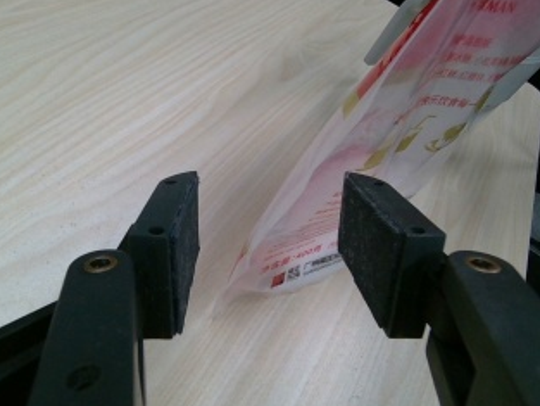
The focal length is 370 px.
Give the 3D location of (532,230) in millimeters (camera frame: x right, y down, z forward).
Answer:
(918, 97, 1367)

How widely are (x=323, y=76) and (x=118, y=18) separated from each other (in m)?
0.191

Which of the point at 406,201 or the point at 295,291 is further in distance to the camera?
the point at 295,291

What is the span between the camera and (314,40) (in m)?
0.396

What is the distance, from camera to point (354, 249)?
103mm

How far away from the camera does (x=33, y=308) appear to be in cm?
16.3

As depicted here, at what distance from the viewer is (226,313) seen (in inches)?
7.61

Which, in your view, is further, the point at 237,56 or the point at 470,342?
the point at 237,56

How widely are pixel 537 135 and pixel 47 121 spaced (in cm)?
47.7

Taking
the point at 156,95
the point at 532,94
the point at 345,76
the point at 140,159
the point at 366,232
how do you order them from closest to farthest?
the point at 366,232
the point at 140,159
the point at 156,95
the point at 345,76
the point at 532,94

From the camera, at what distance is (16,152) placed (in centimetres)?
20.5

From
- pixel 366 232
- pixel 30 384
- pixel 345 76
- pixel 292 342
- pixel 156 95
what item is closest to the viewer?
pixel 30 384

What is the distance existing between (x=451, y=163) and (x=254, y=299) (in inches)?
9.25

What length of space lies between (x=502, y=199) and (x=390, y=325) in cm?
30.2

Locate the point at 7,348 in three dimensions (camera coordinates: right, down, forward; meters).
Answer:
(-0.046, 0.026, 0.062)

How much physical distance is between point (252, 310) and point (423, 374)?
103 millimetres

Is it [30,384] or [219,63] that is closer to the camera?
[30,384]

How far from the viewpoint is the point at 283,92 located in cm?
32.3

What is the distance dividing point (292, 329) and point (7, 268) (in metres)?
0.145

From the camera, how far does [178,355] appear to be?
0.173 metres

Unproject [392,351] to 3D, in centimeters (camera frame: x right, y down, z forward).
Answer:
(6.8, 8.3, 21.4)

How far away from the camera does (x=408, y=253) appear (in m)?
0.081

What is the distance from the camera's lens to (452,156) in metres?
0.348
